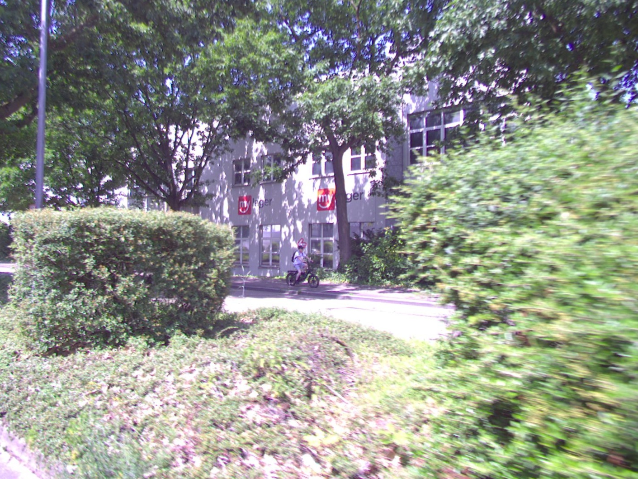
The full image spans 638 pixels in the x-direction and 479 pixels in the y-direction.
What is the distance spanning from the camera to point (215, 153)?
3027 centimetres

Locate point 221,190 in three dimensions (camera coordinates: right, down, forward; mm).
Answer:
(-7785, -3748, 35261)

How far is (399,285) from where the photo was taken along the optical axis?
1835cm

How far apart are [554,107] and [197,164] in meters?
30.6

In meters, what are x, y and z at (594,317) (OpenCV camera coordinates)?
(6.74, 1.84, 11.78)

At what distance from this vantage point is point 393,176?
2648 cm

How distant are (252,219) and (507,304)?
22325mm

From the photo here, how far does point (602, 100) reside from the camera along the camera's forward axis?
2831mm

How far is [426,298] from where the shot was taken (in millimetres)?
15082

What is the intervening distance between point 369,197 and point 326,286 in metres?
10.1

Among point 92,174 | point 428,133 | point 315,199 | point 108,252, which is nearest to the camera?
point 108,252

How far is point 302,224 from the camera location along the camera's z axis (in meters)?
30.5

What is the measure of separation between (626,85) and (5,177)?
35522 millimetres

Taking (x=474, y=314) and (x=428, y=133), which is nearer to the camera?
(x=474, y=314)

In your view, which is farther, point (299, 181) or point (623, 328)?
point (299, 181)

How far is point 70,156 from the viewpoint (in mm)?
32296

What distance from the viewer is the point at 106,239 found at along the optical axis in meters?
4.24

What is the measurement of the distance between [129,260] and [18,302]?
594 centimetres

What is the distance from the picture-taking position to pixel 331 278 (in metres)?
20.1

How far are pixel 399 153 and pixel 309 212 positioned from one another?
281 inches

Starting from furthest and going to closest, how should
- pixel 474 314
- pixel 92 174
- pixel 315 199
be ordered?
1. pixel 92 174
2. pixel 315 199
3. pixel 474 314

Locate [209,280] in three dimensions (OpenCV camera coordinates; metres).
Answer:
(-1.27, 0.45, 5.13)

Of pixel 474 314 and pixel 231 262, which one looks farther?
pixel 474 314
